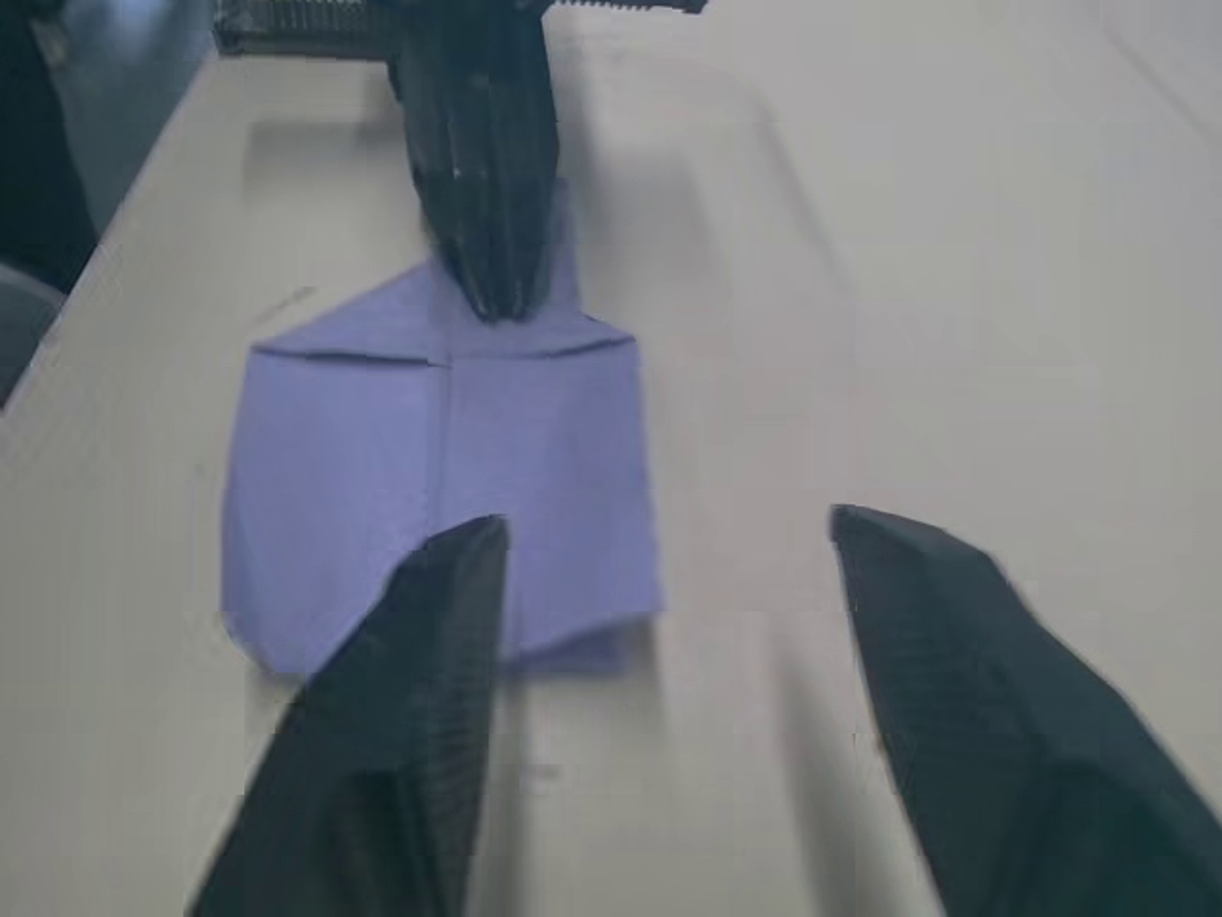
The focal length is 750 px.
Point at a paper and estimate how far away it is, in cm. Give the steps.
Location: (401, 419)
Endpoints: (229, 470), (642, 432)
Apparent span = √((642 - 229)² + (470 - 432)²) = 415 px
Physical span ≈ 7.3 cm
Depth = focal length × physical span / apparent span = 750 × 7.3 / 415 = 13.2 cm
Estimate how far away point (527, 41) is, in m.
0.154
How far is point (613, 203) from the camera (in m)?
0.197
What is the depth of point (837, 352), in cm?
18.1
